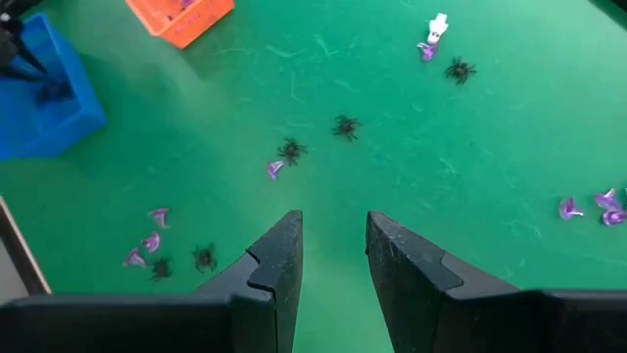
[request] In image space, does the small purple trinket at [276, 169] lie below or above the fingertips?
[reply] Above.
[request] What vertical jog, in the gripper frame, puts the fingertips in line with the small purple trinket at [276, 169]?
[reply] 6.6 centimeters down.
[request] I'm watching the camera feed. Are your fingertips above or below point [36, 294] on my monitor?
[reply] Above.
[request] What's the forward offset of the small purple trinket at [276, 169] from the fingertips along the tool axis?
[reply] 25.1 centimeters.
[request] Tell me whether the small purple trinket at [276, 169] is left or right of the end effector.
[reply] Left.
